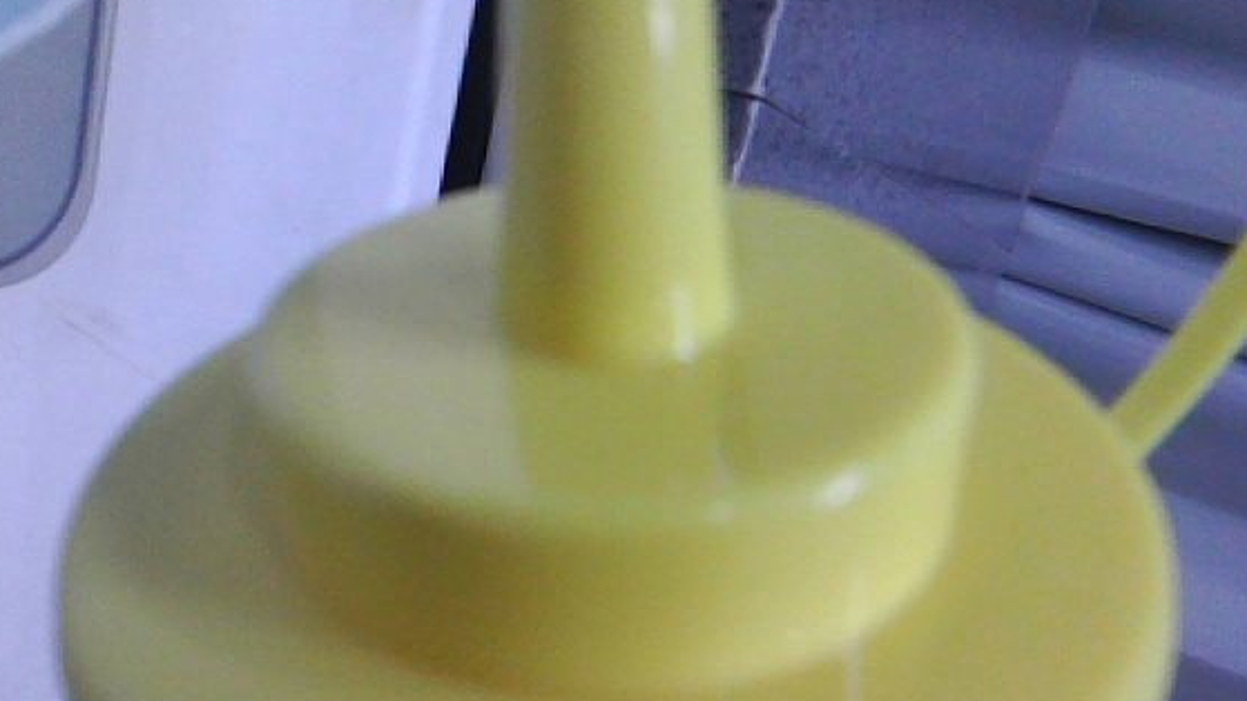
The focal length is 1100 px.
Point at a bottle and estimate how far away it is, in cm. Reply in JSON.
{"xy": [619, 637], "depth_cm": 5.1}
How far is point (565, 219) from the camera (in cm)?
5.4
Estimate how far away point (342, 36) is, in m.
0.29
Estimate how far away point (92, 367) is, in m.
0.26
